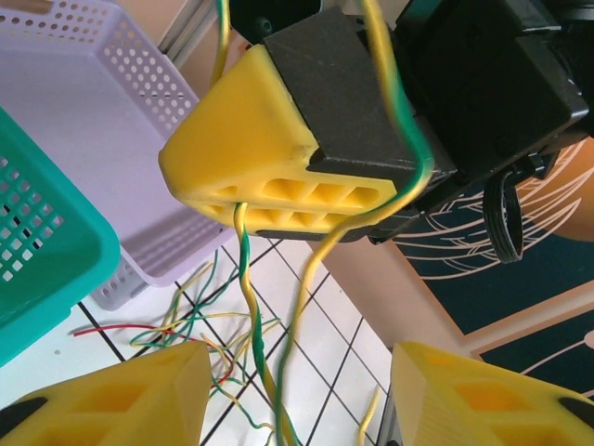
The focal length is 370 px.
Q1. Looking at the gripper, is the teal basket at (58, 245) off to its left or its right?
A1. left

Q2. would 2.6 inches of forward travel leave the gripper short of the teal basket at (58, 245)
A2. Yes

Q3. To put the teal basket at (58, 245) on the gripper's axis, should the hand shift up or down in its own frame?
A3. Down

